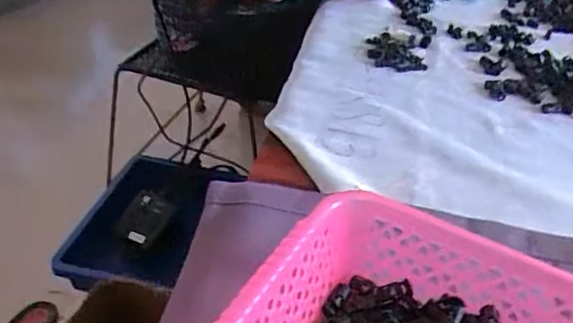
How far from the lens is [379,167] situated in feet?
1.92

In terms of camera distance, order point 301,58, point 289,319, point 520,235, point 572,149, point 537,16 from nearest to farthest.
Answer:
point 289,319 < point 520,235 < point 572,149 < point 301,58 < point 537,16

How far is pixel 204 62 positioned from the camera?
1.03 metres

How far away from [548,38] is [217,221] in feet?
1.87

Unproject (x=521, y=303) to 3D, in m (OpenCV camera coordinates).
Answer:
(0.165, 0.100, 0.398)

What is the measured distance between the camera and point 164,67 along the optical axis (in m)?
1.04

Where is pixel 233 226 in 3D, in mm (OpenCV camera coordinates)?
(-46, 57, 518)

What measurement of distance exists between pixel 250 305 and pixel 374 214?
0.12 m

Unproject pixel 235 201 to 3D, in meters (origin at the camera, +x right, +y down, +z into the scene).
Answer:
(-0.046, 0.036, 0.528)

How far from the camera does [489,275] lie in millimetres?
402

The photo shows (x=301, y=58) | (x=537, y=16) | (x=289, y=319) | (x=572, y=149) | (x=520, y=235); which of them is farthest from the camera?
(x=537, y=16)

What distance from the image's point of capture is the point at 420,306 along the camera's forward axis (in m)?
0.43

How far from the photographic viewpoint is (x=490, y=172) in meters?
0.57

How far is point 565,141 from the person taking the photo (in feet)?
2.01

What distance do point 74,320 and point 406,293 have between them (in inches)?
18.80

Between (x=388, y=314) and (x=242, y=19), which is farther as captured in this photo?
(x=242, y=19)

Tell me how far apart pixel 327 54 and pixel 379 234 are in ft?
1.16

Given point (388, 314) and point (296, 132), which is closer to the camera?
point (388, 314)

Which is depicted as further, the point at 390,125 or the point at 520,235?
the point at 390,125

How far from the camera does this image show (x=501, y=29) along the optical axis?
2.644 ft

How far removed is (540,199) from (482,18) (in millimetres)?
390

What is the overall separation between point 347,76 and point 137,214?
0.41m

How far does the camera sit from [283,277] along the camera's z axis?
15.17 inches
